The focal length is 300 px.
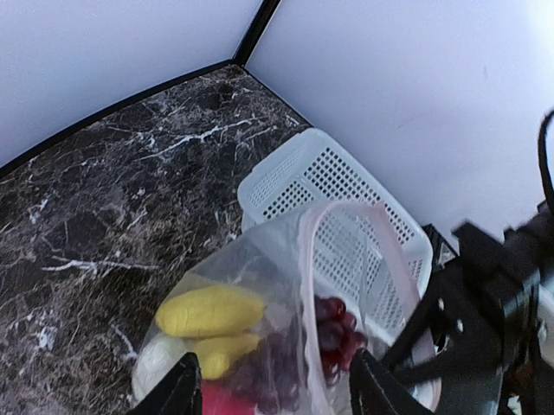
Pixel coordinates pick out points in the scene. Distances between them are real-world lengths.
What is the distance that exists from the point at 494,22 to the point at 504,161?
0.325m

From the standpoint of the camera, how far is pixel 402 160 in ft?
2.332

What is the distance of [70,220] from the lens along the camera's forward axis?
0.361 m

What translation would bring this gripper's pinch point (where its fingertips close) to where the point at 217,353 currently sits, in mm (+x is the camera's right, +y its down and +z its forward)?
(-48, 72, 144)

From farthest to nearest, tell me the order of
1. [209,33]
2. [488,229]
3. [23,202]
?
[488,229], [209,33], [23,202]

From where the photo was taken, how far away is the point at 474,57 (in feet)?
1.556

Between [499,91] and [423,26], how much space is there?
0.719 feet

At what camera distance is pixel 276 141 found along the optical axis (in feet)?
2.092

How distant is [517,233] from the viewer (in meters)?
0.141

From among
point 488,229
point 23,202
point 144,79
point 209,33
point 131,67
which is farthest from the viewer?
point 488,229

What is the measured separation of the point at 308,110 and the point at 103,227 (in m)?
0.606

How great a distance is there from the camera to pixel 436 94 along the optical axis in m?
0.572

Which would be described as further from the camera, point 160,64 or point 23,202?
point 160,64

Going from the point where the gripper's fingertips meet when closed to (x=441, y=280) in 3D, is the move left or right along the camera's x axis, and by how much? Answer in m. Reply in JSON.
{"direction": "right", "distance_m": 0.104}

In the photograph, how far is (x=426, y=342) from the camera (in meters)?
0.154

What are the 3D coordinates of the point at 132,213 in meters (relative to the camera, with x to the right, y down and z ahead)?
(-0.204, 0.007, 0.413)

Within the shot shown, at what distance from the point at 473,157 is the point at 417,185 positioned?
172mm

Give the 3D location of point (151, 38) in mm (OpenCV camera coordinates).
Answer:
(-220, -317, 459)

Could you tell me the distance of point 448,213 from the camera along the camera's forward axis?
0.711 metres

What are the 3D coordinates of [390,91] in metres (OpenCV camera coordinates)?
(0.289, -0.281, 0.631)

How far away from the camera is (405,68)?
0.579m

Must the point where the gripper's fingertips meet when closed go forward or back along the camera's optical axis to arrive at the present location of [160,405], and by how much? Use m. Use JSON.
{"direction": "back", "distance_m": 0.027}

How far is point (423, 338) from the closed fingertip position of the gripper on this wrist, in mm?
115

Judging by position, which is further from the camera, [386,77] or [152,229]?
[386,77]

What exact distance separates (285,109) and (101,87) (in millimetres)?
434

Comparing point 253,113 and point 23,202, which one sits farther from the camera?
point 253,113

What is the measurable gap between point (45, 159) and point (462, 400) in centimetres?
99.2
